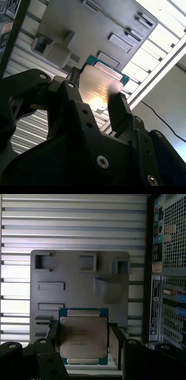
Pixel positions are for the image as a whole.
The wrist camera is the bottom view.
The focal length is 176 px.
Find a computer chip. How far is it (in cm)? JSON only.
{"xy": [82, 333], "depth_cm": 15.6}
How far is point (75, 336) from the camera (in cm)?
15.7
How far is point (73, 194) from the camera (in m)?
0.39
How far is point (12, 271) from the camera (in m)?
0.39
